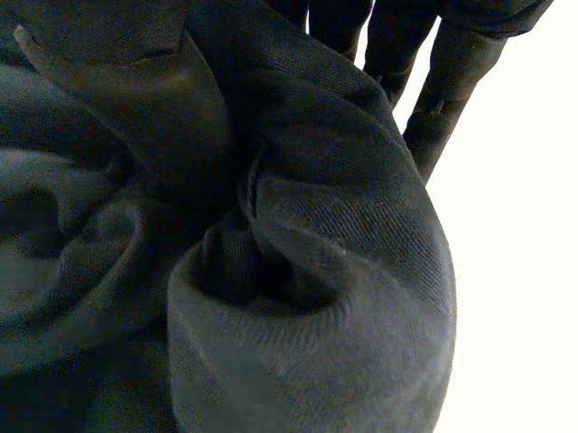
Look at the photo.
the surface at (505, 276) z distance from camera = 46.7 centimeters.
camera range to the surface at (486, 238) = 47.2 centimeters.
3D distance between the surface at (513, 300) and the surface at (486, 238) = 8.8 centimeters.
